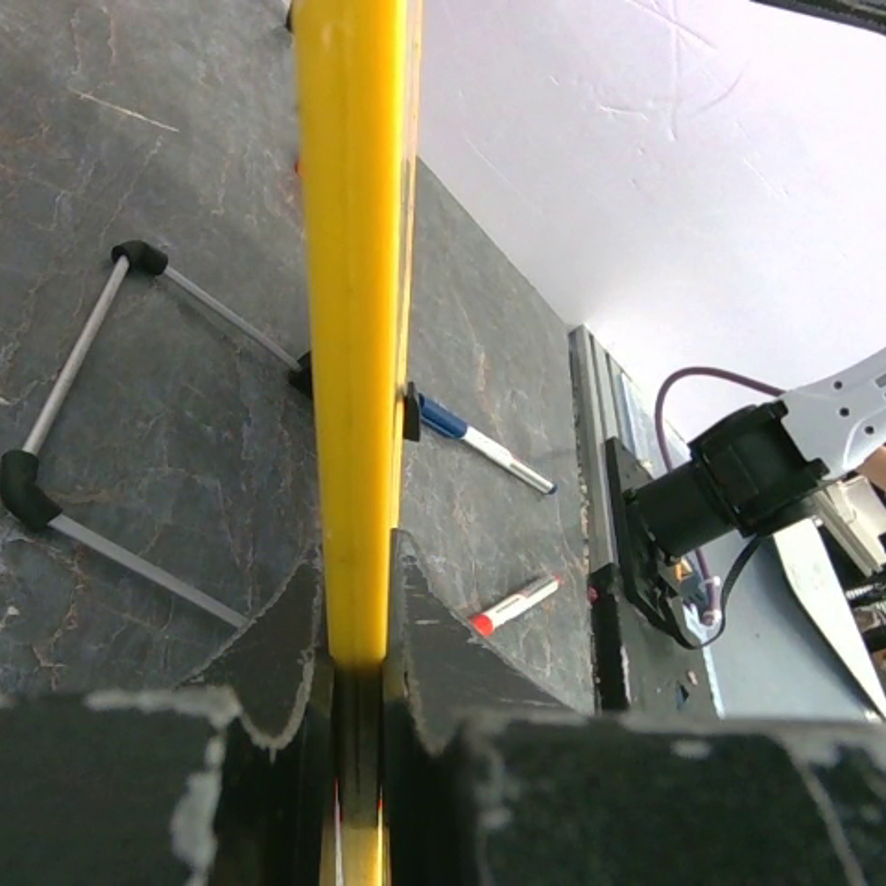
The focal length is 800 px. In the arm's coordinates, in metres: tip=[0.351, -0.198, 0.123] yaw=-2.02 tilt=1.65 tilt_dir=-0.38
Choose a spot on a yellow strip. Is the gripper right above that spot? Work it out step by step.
Yellow strip: pixel (357, 47)
Going straight down, the gripper lands at: (66, 755)
Offset right in the picture ≈ -0.067 m (as if seen from straight overhead; perspective puts the point's pixel right of the landing spot)
Offset up in the picture ≈ -0.045 m (as if seen from straight overhead; perspective puts the point's pixel above the landing spot)
Picture right, in the arm's axes = (cos(yaw), sin(yaw)) = (cos(-2.02), sin(-2.02)) = (-0.434, -0.901)
Picture up, in the arm's axes = (-sin(yaw), cos(yaw)) = (0.901, -0.434)
Move = offset right × picture right + offset up × picture up = -0.067 × (-0.434, -0.901) + (-0.045) × (0.901, -0.434) = (-0.011, 0.080) m
Goal = tip + move = (0.351, -0.198) + (-0.011, 0.080) = (0.340, -0.118) m
Distance to move = √((-0.011)² + 0.080²) = 0.081 m
Lined up (within 0.02 m)? 0.081 ≥ 0.02, so no
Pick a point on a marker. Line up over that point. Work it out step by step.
Marker: pixel (438, 419)
Going straight down, the gripper lands at: (66, 755)
Offset right in the picture ≈ 0.164 m
Offset up in the picture ≈ 0.252 m
Picture right, in the arm's axes = (cos(yaw), sin(yaw)) = (cos(-2.02), sin(-2.02)) = (-0.434, -0.901)
Picture up, in the arm's axes = (-sin(yaw), cos(yaw)) = (0.901, -0.434)
Move = offset right × picture right + offset up × picture up = 0.164 × (-0.434, -0.901) + 0.252 × (0.901, -0.434) = (0.156, -0.257) m
Goal = tip + move = (0.351, -0.198) + (0.156, -0.257) = (0.507, -0.455) m
Distance to move = √(0.156² + (-0.257)²) = 0.301 m
Lined up to begin with (within 0.02 m)? 0.301 ≥ 0.02, so no
